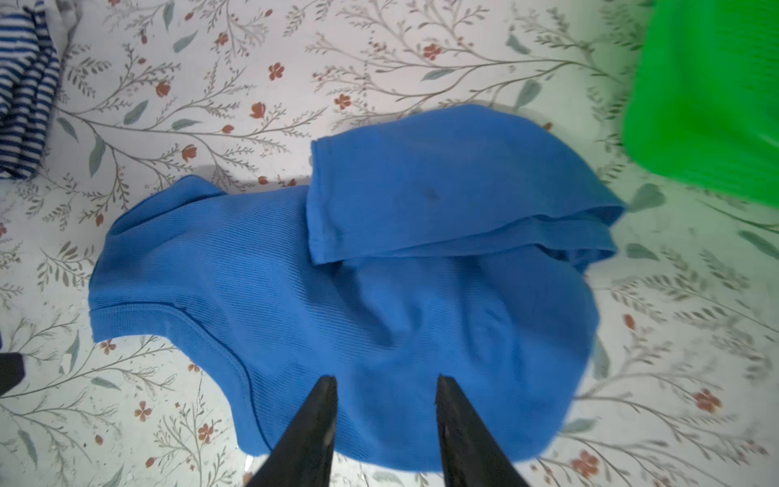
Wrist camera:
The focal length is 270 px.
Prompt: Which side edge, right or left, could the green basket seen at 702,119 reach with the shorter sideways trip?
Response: right

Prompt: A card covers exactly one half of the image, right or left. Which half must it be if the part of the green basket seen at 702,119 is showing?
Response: left

